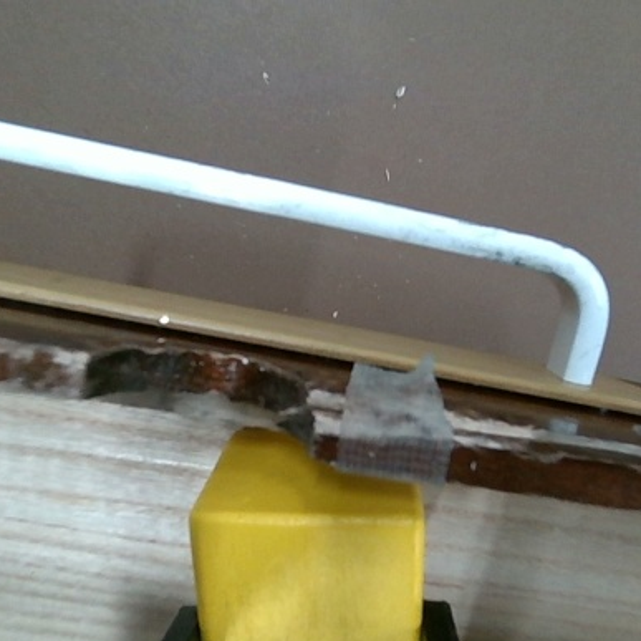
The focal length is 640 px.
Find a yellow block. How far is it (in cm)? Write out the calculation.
Position in the image: (308, 550)
Edges: (194, 566), (423, 566)
Apparent size = 423 − 194 = 229 px
True size ≈ 4.8 cm
Distance = focal length × true size ÷ apparent size = 640 × 4.8 ÷ 229 = 13.4 cm
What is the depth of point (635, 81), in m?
0.266
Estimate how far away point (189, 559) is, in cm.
19.4
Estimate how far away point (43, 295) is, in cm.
13.0
